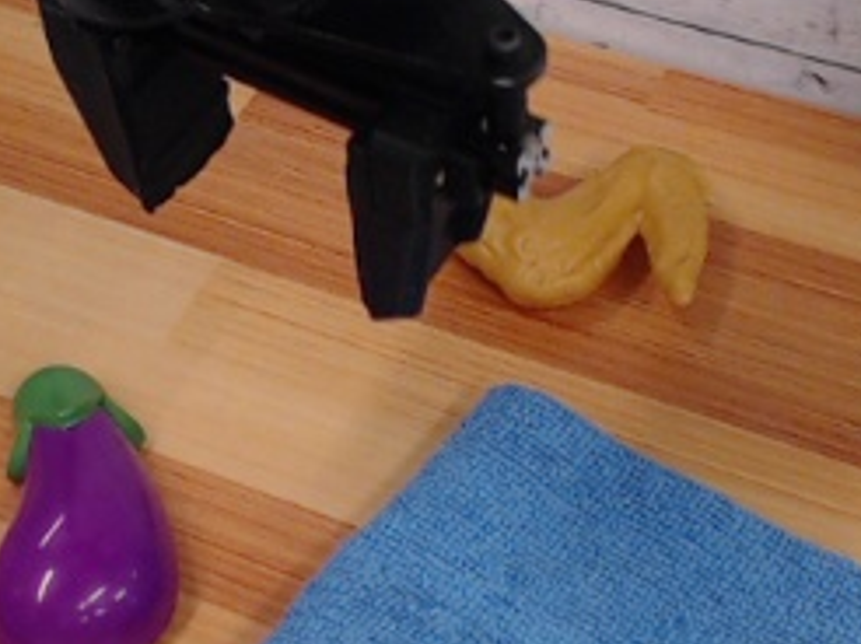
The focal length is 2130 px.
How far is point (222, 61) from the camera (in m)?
0.360
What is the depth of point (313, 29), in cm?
32.7
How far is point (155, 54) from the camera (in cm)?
37.6
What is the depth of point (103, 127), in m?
0.383
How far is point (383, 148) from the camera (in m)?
0.332
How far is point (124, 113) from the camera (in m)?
0.375
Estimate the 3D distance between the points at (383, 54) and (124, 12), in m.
0.058
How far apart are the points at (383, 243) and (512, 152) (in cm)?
3.2
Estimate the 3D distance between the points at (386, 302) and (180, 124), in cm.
5.5
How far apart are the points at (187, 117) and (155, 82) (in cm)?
1.6
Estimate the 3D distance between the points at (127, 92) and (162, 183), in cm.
2.8
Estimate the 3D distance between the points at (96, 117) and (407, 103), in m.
0.071
